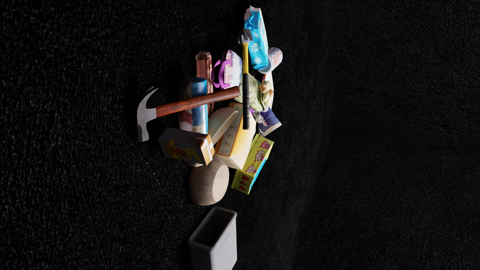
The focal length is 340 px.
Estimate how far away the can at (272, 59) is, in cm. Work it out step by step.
Edges: (277, 48), (265, 73)
Physical size across the view ≈ 11.6 cm
Size in the image = √((277 − 265)² + (73 − 48)²) = 28 px
Depth = focal length × physical size ÷ size in the image = 340 × 11.6 ÷ 28 = 140.9 cm
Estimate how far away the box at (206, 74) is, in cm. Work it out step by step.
Edges: (205, 51), (208, 115)
Physical size across the view ≈ 18.0 cm
Size in the image = √((208 − 205)² + (115 − 51)²) = 64 px
Depth = focal length × physical size ÷ size in the image = 340 × 18.0 ÷ 64 = 95.6 cm
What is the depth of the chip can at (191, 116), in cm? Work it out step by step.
Edges: (193, 77), (193, 166)
Physical size across the view ≈ 23.5 cm
Size in the image = 166 − 77 = 89 px
Depth = focal length × physical size ÷ size in the image = 340 × 23.5 ÷ 89 = 89.8 cm
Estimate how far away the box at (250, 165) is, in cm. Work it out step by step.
Edges: (265, 138), (238, 190)
Physical size across the view ≈ 23.3 cm
Size in the image = √((265 − 238)² + (190 − 138)²) = 59 px
Depth = focal length × physical size ÷ size in the image = 340 × 23.3 ÷ 59 = 134.3 cm
